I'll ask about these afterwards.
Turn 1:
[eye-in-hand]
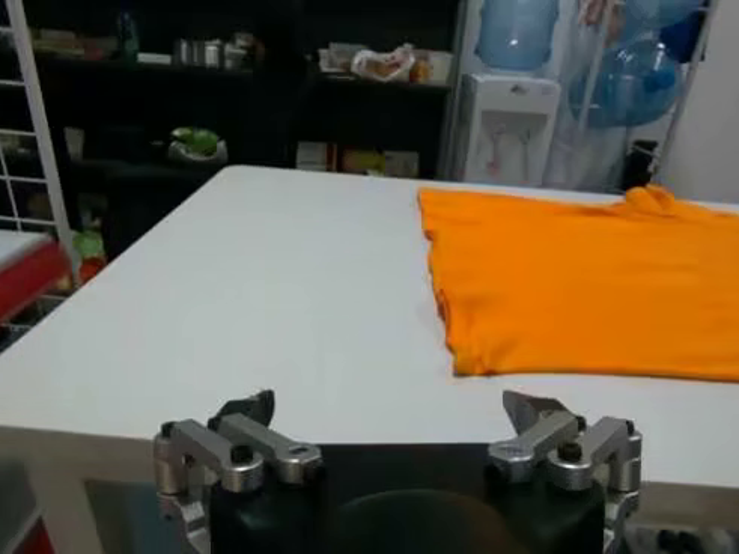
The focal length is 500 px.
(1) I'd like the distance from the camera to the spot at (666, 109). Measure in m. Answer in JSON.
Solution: {"estimate_m": 1.653}
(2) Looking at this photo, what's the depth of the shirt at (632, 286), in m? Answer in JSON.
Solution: {"estimate_m": 0.495}
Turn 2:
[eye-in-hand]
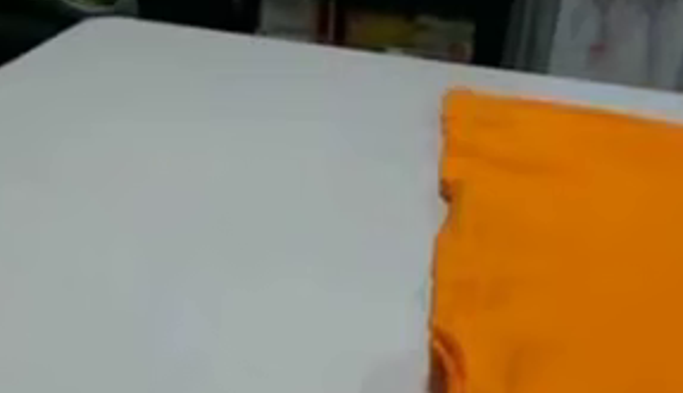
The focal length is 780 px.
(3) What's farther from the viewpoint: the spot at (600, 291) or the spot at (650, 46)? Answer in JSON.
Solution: {"estimate": "spot at (650, 46)"}
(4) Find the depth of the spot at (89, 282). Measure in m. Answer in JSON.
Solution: {"estimate_m": 0.343}
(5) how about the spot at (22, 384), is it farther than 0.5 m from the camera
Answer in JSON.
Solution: {"estimate": false}
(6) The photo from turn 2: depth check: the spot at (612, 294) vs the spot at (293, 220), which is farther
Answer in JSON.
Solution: {"estimate": "spot at (293, 220)"}
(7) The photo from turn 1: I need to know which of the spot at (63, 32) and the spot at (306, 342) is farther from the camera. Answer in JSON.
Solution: {"estimate": "spot at (63, 32)"}
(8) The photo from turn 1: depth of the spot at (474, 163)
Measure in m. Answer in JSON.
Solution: {"estimate_m": 1.819}
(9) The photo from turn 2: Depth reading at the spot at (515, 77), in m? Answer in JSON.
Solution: {"estimate_m": 0.676}
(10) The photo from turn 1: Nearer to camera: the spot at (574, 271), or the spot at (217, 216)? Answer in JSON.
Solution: {"estimate": "spot at (574, 271)"}
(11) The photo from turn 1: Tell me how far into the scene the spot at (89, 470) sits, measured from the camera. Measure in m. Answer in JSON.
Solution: {"estimate_m": 0.293}
